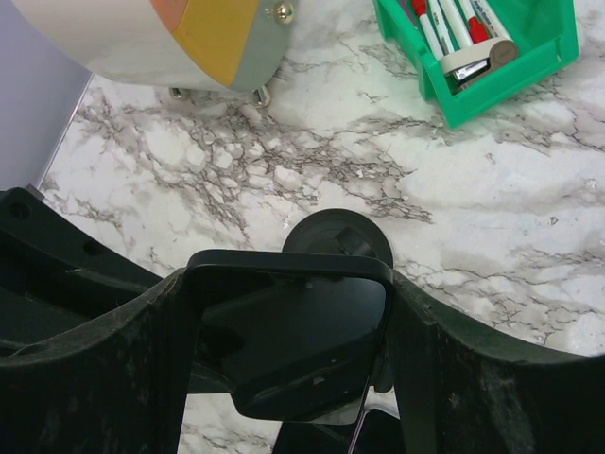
[INFO] point-to-point distance the spot at (106, 85)–the black phone located at (288, 345): 0.569 m
[INFO] depth at the phone stand located at (337, 238): 0.375 m
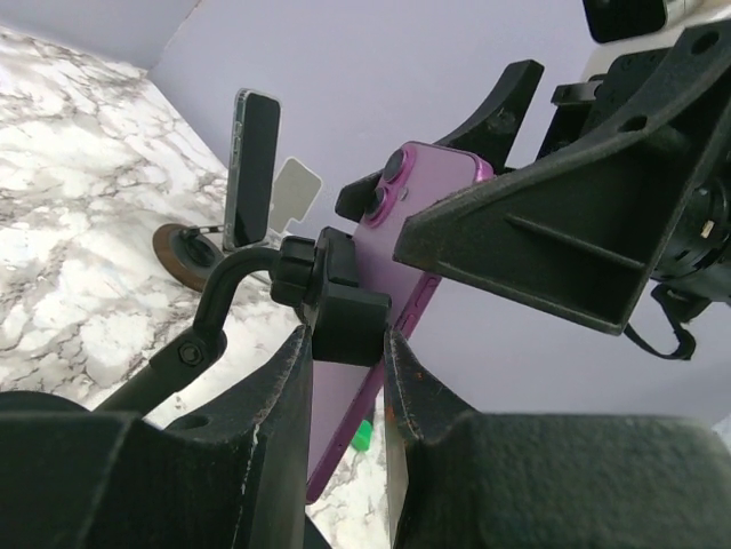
[INFO] point-to-point distance the purple phone located at (440, 177)–the phone stand located at (246, 269): 0.084 m
[INFO] depth at the phone stand located at (246, 269): 0.181 m
